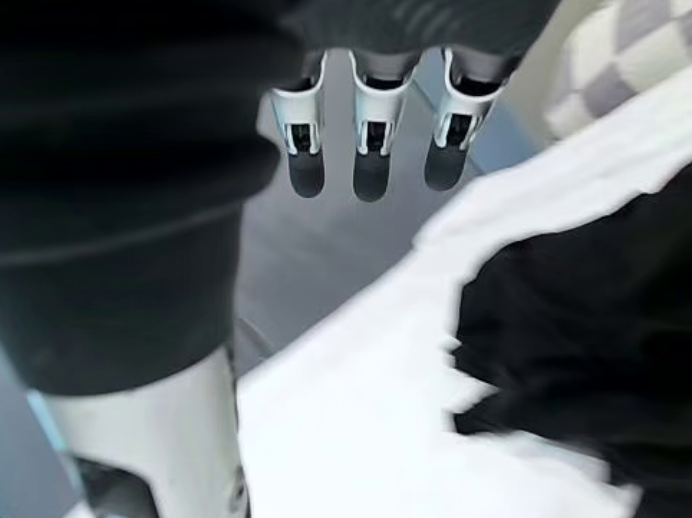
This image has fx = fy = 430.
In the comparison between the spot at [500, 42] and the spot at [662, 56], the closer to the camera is the spot at [500, 42].
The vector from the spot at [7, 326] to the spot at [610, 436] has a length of 197 mm.
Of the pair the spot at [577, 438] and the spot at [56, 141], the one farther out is the spot at [577, 438].
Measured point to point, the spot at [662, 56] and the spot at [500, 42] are 850 mm apart.
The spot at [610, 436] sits 169 mm from the camera.
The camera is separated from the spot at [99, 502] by 64 mm.
